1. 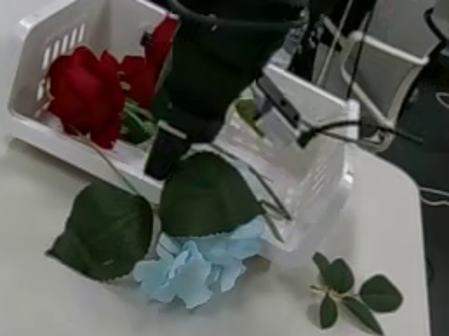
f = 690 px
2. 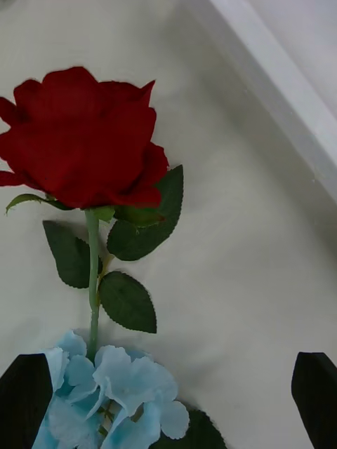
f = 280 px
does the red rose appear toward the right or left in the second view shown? left
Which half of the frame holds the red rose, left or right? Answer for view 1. left
